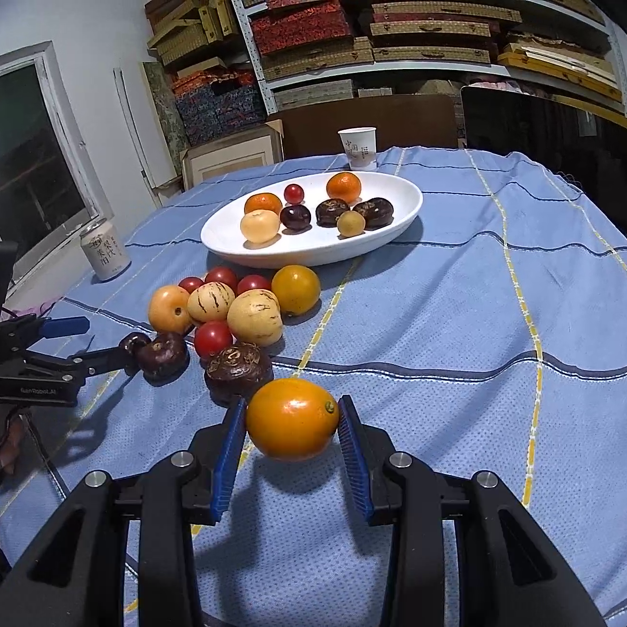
The real width of the orange fruit @ (291, 418) is roughly 0.04 metres.
The estimated depth of the orange fruit @ (291, 418) from the camera is 0.11 metres.
A string stretched from the blue-clothed counter @ (459, 338) to the orange fruit @ (291, 418) would measure 0.13 metres.
